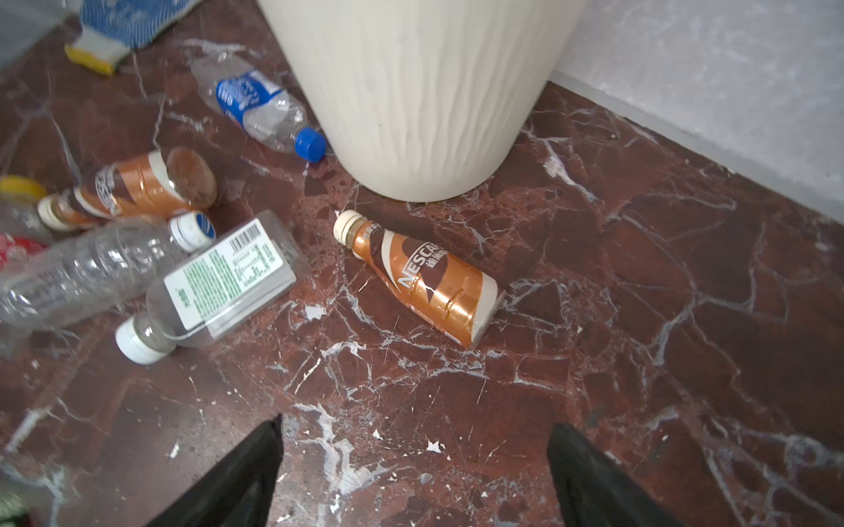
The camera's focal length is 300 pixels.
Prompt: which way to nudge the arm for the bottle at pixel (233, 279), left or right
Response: left

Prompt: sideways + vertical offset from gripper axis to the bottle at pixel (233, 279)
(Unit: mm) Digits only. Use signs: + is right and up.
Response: -152, -39

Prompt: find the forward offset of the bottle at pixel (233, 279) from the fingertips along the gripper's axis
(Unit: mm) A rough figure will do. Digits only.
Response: 166

